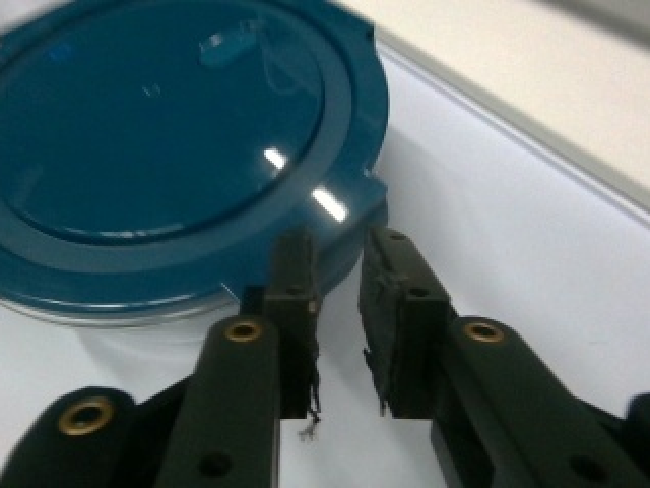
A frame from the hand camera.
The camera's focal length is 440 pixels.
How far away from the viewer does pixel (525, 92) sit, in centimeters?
21.7 cm

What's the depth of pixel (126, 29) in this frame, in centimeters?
15.5 cm

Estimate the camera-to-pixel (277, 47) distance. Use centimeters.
15.1 cm

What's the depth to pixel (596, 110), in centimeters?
20.9 cm

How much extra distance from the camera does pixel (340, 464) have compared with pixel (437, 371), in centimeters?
6.8 cm

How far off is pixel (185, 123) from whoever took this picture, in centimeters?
13.4 cm

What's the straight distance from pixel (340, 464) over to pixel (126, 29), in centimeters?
16.9 cm

